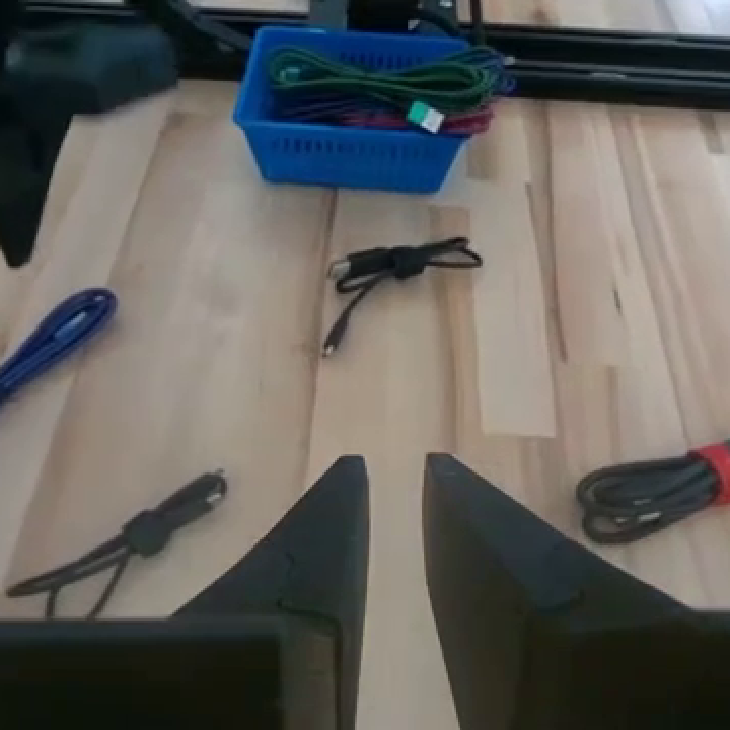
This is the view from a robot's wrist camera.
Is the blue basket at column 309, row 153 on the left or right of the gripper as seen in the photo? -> Left
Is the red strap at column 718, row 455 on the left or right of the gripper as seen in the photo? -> Right
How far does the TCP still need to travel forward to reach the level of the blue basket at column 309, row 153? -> Roughly 36.3 centimetres
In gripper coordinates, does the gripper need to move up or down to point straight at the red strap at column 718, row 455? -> Down
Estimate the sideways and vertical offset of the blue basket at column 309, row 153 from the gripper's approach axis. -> 3.1 centimetres to the left and 3.8 centimetres up
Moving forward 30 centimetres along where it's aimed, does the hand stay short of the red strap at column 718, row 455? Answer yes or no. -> No
